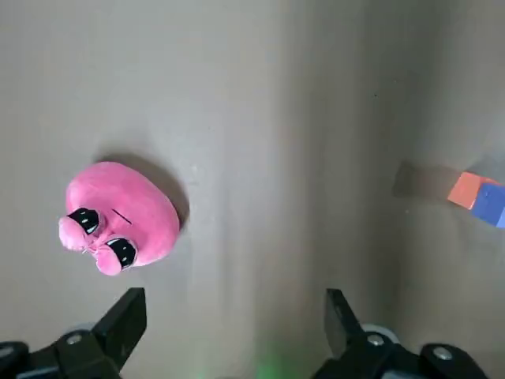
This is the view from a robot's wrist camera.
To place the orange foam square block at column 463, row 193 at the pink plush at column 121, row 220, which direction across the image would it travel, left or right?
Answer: Left
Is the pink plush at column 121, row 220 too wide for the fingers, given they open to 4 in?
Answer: Yep
